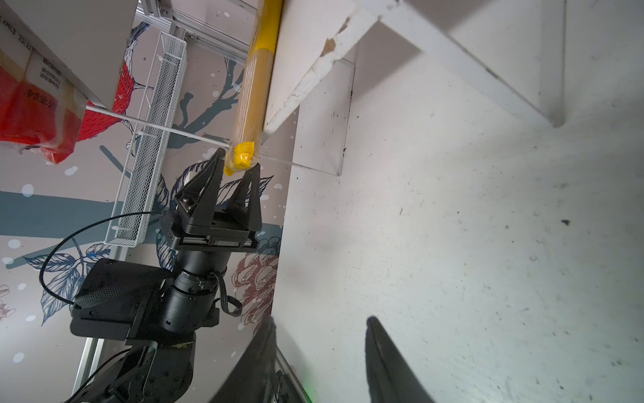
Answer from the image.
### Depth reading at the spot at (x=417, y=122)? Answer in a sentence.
The z-distance from the camera to the spot at (x=417, y=122) is 27.0 cm.

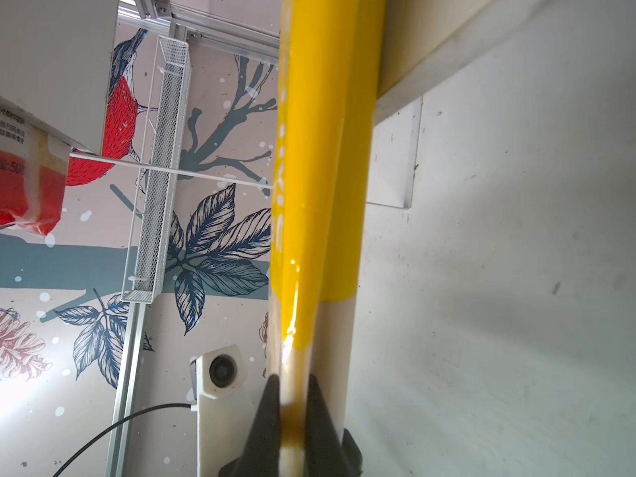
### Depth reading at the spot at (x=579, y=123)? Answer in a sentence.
The z-distance from the camera to the spot at (x=579, y=123) is 18.6 cm.

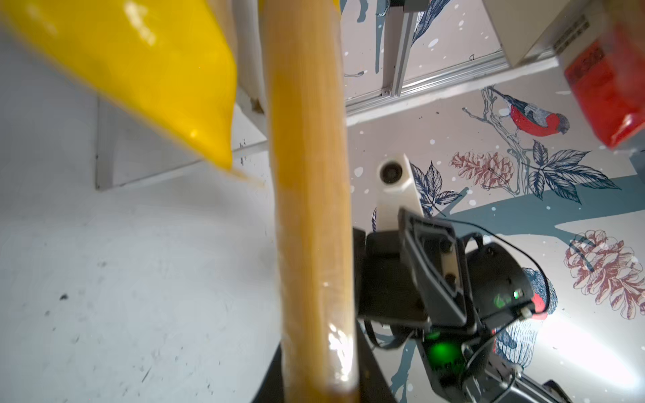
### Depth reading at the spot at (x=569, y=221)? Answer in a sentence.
The z-distance from the camera to the spot at (x=569, y=221) is 61.2 cm.

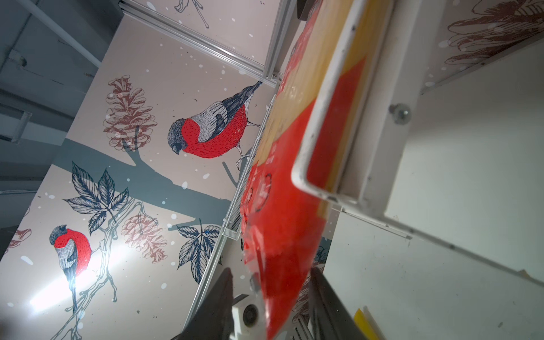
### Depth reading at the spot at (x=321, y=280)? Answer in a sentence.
The z-distance from the camera to the spot at (x=321, y=280) is 8.2 cm.

